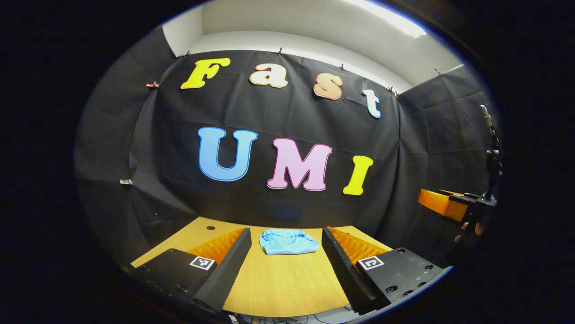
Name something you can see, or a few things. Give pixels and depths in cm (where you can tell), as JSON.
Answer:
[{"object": "wooden table", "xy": [278, 283]}, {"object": "light blue shirt", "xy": [288, 241], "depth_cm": 67.0}]

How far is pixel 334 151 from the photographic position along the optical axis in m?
0.86

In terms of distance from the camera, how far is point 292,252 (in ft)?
1.83

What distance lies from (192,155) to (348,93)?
111.3cm

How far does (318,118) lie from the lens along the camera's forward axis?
83.9cm

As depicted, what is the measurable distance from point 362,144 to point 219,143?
886mm

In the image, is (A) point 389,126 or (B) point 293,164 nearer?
(B) point 293,164

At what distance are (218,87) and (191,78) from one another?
0.27m

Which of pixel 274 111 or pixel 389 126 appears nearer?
pixel 274 111

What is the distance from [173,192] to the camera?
2.093ft

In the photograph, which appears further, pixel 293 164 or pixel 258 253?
pixel 293 164

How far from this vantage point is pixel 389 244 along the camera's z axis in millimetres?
729

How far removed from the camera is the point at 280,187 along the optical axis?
2.614 feet

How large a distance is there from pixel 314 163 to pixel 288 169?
0.525 ft

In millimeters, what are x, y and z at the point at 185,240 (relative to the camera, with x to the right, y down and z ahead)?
(-504, 409, 460)

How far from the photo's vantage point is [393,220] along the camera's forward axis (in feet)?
2.65

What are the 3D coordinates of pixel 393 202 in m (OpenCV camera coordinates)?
(0.787, 0.323, 0.875)

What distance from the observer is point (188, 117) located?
0.65m
